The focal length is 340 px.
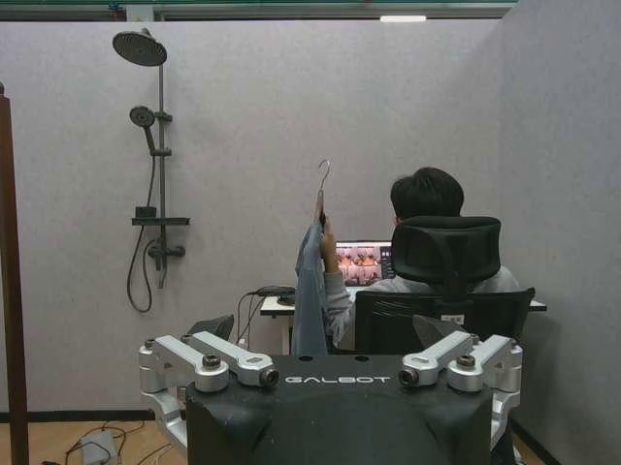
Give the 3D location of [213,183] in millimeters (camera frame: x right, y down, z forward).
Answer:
(-500, -185, 1748)

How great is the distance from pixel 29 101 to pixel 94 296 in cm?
104.8

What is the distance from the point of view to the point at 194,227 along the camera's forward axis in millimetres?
1746

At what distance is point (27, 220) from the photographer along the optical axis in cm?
169.2

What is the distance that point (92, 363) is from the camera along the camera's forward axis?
5.654 ft

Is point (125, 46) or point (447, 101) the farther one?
point (447, 101)

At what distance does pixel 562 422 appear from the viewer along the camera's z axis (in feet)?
4.662

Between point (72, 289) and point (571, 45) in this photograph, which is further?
point (72, 289)

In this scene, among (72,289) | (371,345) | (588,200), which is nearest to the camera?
(371,345)

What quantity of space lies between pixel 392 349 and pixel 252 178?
3.891ft

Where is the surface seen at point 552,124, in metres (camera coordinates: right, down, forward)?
(1.069, -0.419, 1.477)

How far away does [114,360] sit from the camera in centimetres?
173.0

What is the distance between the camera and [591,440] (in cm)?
129.5

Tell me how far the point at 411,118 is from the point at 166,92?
129.7cm

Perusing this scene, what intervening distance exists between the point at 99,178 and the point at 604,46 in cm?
225.6

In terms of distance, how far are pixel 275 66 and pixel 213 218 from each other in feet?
2.816

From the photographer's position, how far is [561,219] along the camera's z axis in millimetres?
1424

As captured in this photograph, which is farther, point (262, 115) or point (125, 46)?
point (262, 115)

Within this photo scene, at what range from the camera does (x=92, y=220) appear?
5.621 feet

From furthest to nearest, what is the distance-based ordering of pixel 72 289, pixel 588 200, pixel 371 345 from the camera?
1. pixel 72 289
2. pixel 588 200
3. pixel 371 345

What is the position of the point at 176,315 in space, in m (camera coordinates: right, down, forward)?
(-0.700, 0.504, 1.747)

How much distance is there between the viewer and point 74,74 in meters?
1.696

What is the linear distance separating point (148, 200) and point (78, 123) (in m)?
0.533
